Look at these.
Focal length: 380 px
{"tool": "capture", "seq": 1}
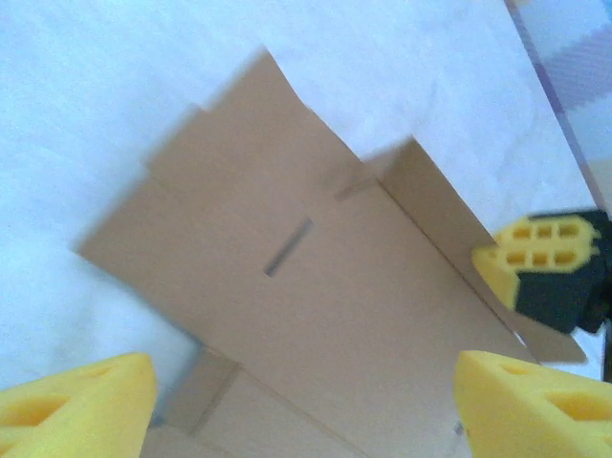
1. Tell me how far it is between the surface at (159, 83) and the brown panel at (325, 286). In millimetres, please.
159mm
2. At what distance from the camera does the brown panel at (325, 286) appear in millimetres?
227mm
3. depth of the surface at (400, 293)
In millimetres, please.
251mm
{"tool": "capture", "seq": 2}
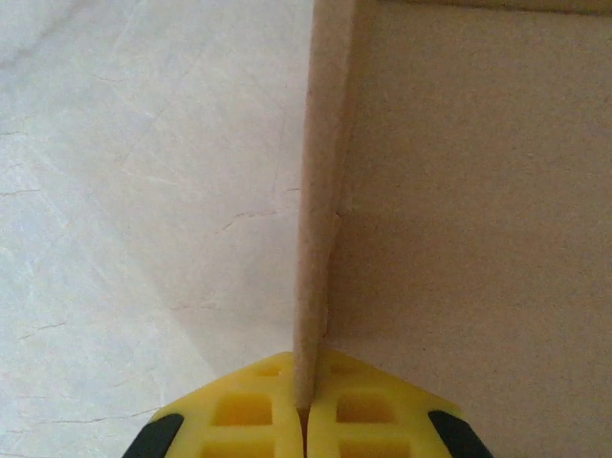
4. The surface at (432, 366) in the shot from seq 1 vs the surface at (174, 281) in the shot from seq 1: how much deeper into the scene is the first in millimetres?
74mm
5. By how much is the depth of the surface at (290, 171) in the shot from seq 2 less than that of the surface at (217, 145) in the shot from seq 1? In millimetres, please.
95mm
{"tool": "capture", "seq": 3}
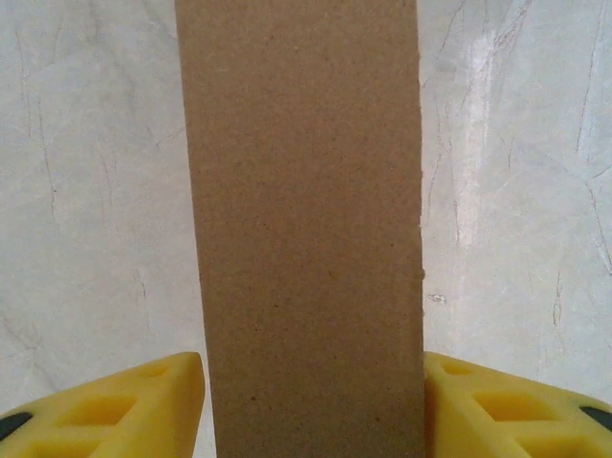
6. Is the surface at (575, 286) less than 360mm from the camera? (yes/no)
yes
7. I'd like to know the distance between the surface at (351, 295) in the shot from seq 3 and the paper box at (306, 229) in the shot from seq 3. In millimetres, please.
15mm
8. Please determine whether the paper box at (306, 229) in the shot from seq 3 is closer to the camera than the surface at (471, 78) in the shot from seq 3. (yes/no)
yes
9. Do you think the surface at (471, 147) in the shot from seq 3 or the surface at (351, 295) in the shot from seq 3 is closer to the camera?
the surface at (351, 295) in the shot from seq 3
